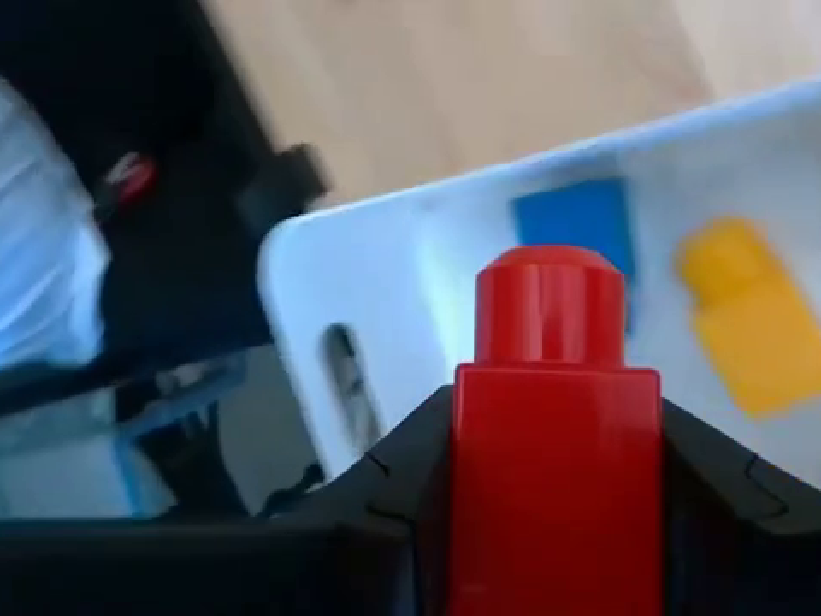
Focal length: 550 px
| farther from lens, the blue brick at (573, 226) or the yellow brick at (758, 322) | the blue brick |
